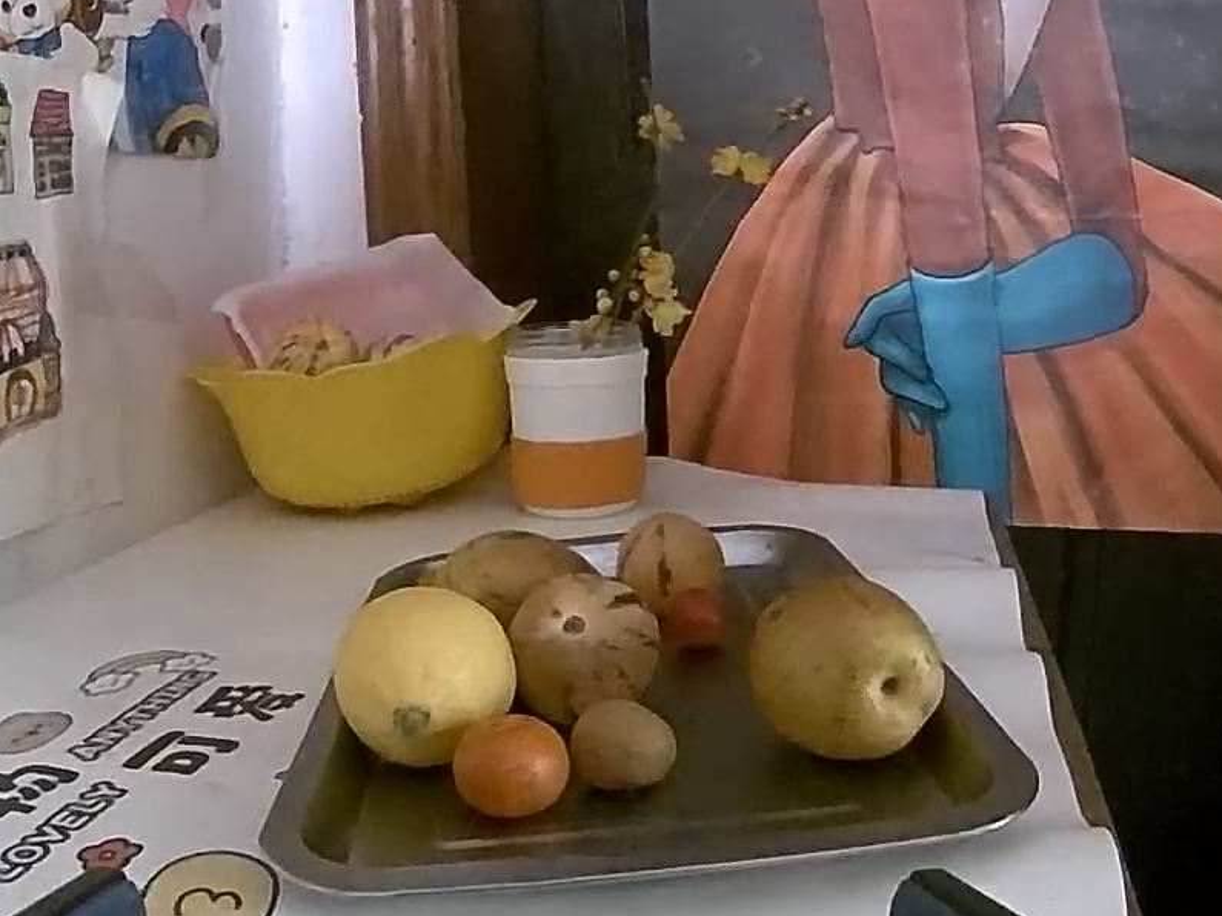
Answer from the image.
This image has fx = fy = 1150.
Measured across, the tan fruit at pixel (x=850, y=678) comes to 5.6 cm.
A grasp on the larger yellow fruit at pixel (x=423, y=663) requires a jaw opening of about 5.4 cm.
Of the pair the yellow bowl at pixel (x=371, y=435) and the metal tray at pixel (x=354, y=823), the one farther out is the yellow bowl.
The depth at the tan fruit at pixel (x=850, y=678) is 30.7 cm.
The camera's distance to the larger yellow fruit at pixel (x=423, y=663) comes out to 33.9 cm.
